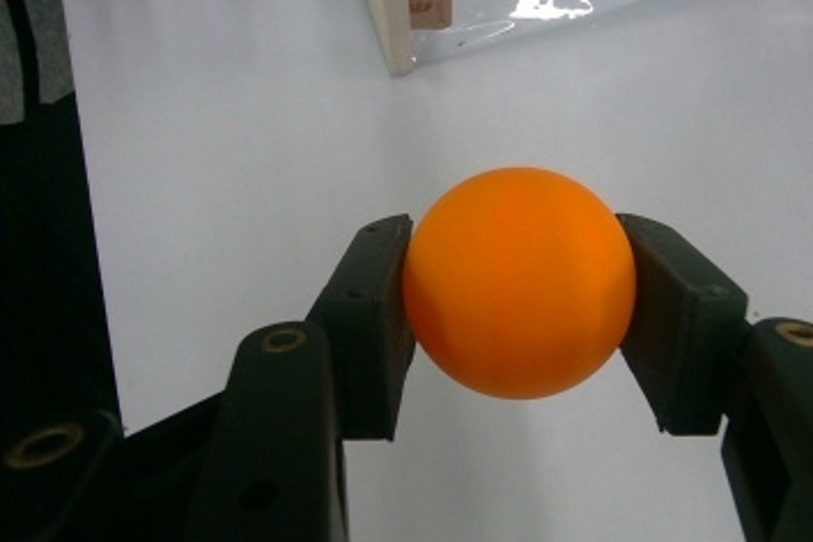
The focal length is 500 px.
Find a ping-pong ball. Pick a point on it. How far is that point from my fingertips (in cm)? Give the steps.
Where the fingertips would meet: at (515, 304), depth ≈ 11.2 cm
Ping-pong ball: at (520, 272), depth ≈ 8.4 cm
Ahead = object depth − fingertip depth = 8.4 − 11.2 = -2.8 cm
Right of the fingertips ≈ -0.2 cm
Down from the fingertips ≈ -0.8 cm
Total distance = √(ahead² + right² + down²) = √((-2.8)² + (-0.2)² + (-0.8)²) = 2.9 cm
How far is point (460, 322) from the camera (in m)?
0.086
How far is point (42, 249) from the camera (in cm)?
34.4
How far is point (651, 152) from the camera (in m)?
0.223
